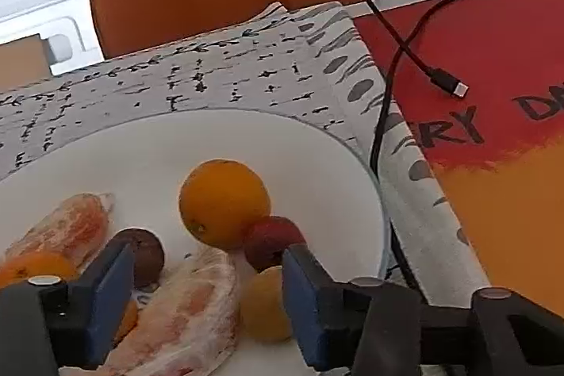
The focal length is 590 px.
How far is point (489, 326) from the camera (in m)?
0.076
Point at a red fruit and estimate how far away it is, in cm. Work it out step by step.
Position in the image: (268, 235)
Edges: (246, 260), (292, 222)
Size in the image = √((292 − 246)² + (260 − 222)²) = 60 px
True size ≈ 2.3 cm
Distance = focal length × true size ÷ size in the image = 590 × 2.3 ÷ 60 = 22.6 cm
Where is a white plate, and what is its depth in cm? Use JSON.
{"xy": [321, 186], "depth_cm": 23.4}
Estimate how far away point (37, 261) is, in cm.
22.5
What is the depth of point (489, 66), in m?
0.343
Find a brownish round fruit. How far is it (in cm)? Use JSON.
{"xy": [264, 318], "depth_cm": 19.2}
